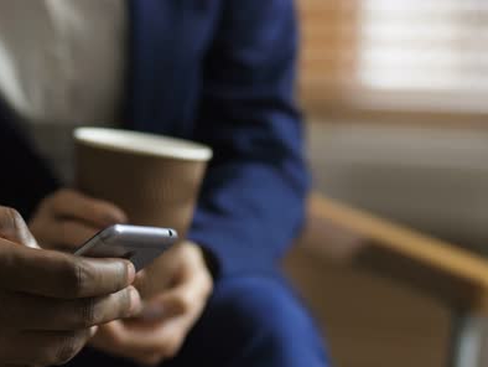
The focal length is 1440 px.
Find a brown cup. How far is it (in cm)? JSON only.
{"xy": [141, 174], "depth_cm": 91.3}
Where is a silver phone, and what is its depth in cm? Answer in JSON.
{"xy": [130, 243], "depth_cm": 73.8}
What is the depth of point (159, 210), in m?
0.931
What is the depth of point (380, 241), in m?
1.233
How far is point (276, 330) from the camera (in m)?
1.056
